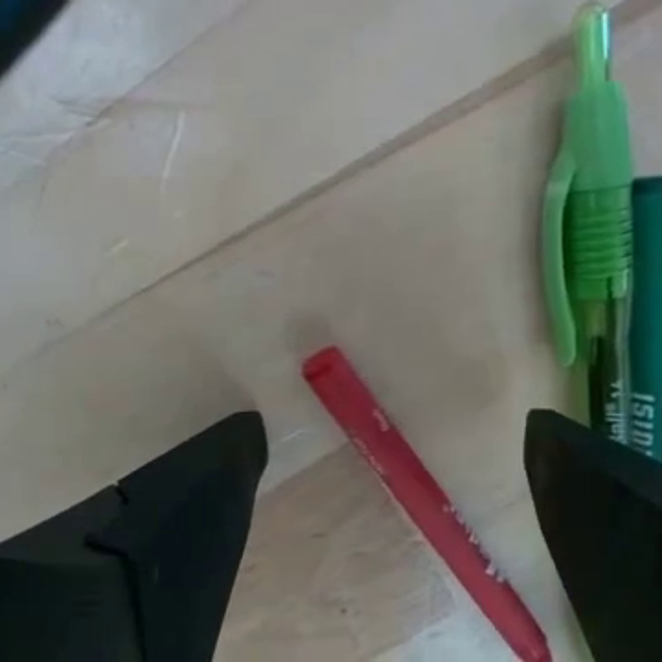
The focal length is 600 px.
To reach the red marker @ (348,401), does the green marker @ (589,184) need to go left or right, judging by the image? Format: JSON
=> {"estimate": "left"}
which way does the red marker @ (348,401) move in the image to get to the green marker @ (589,184), up or down? Format: JSON
=> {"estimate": "up"}
